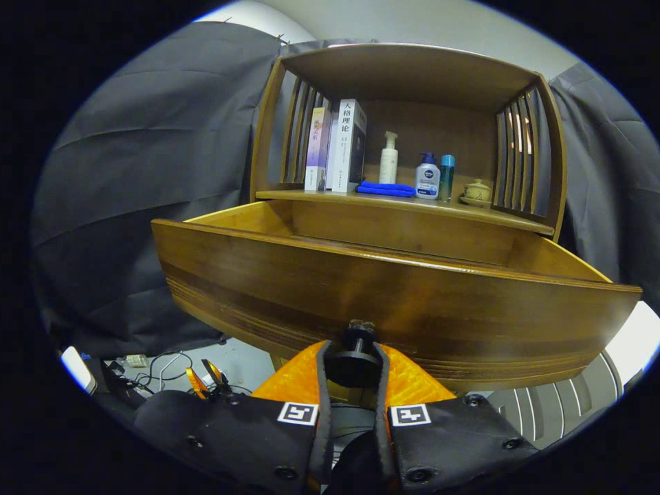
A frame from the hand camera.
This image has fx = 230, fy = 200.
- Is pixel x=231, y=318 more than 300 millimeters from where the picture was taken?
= No
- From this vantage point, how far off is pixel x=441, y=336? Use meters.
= 0.141
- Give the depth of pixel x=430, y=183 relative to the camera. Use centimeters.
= 49.9
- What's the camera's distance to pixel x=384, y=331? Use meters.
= 0.152
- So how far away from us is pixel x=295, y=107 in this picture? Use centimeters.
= 42.9
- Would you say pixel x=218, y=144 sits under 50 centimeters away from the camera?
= No
